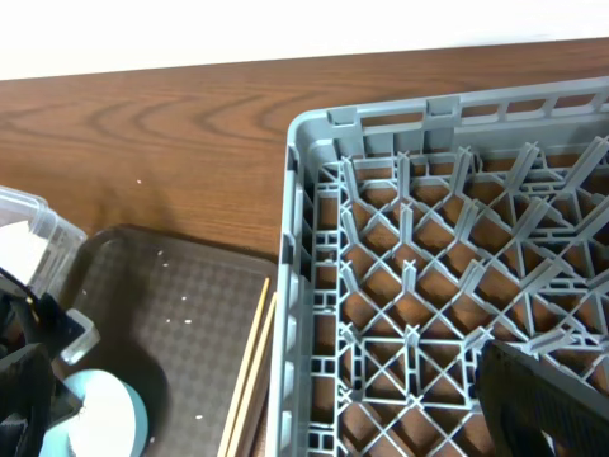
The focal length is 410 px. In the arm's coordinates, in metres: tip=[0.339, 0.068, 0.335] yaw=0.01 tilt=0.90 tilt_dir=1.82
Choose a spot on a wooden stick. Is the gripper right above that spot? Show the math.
Wooden stick: at (261, 302)
Going straight down, the gripper lands at: (372, 408)
Offset right in the picture ≈ -0.110 m
Offset up in the picture ≈ 0.108 m
Picture right, in the arm's axes = (cos(yaw), sin(yaw)) = (cos(0.01), sin(0.01)) = (1.000, 0.010)
Picture up, in the arm's axes = (-sin(yaw), cos(yaw)) = (-0.010, 1.000)
Move = offset right * picture right + offset up * picture up = -0.110 * (1.000, 0.010) + 0.108 * (-0.010, 1.000) = (-0.111, 0.107) m
New position = tip + move = (0.339, 0.068) + (-0.111, 0.107) = (0.228, 0.175) m
Length of the move = sqrt((-0.111)^2 + 0.107^2) = 0.154 m
Lined up (within 0.02 m)? 0.154 >= 0.02, so no
